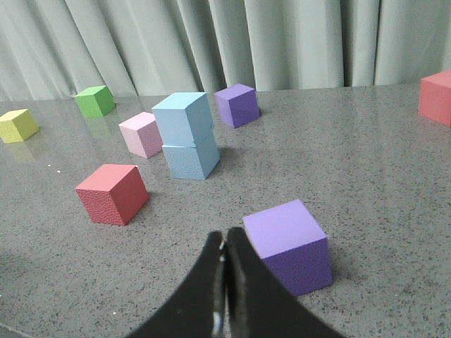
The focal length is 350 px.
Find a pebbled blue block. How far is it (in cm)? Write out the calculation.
Pixel: (184, 119)
Endpoints: (158, 126), (210, 112)
Size in the image = √((210 - 158)² + (126 - 112)²) = 54 px
Actual size ≈ 8.1 cm
Depth = focal length × actual size / size in the image = 350 × 8.1 / 54 = 52.5 cm
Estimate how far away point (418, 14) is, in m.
0.619
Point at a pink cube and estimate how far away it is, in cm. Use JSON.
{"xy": [139, 132], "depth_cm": 61.0}
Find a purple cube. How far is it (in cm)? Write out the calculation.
Pixel: (285, 235)
Endpoints: (276, 206), (306, 292)
Size in the image = √((306 - 276)² + (292 - 206)²) = 91 px
Actual size ≈ 8.3 cm
Depth = focal length × actual size / size in the image = 350 × 8.3 / 91 = 31.9 cm
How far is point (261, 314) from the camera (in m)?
0.067
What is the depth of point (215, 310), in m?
0.070
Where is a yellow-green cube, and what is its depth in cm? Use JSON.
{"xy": [17, 123], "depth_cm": 84.4}
